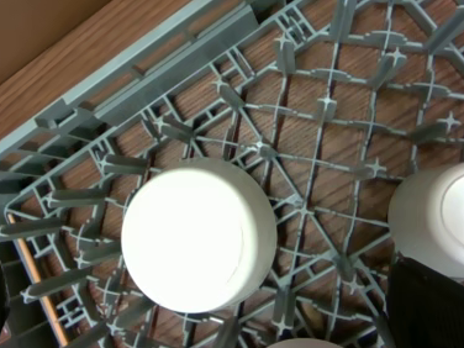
- L/R of the dish rack at (373, 84) w.r.t. gripper: right
- estimated depth of the dish rack at (373, 84): 12.9 in
